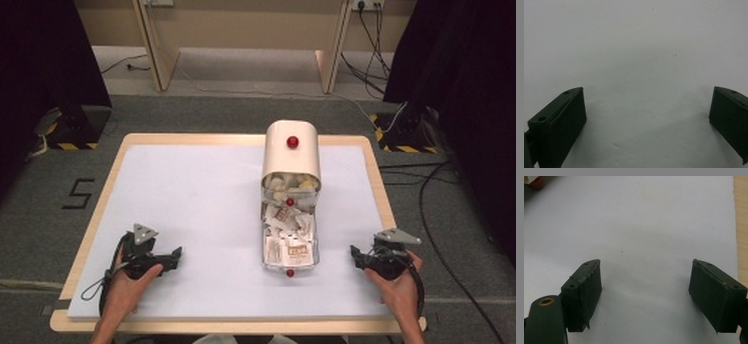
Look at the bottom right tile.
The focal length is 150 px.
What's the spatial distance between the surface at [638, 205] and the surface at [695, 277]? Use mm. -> 95
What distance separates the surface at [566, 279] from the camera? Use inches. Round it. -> 4
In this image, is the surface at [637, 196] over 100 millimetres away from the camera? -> yes
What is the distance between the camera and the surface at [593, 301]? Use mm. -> 78
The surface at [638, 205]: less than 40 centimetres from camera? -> yes
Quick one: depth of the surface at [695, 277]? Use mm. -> 87
